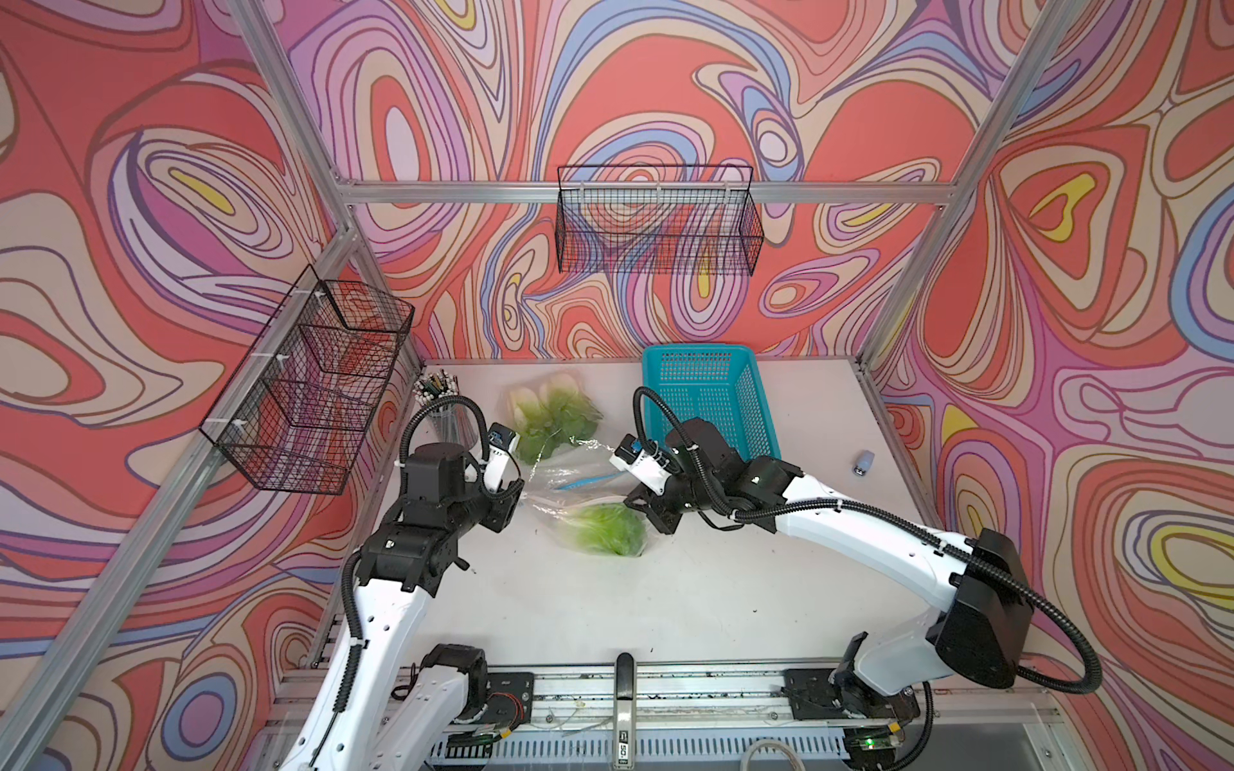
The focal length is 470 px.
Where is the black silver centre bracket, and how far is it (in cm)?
(625, 692), 71.5 cm
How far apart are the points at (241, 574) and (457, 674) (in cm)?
36.6
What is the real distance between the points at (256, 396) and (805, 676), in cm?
94.0
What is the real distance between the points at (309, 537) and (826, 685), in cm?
92.0
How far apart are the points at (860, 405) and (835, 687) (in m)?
0.66
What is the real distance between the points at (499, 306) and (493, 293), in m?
0.03
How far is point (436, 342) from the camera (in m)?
1.22
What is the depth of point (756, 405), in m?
1.02
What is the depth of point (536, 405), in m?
1.03
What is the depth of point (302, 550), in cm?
82.6
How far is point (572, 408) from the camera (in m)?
1.01
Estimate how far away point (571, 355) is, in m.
1.26
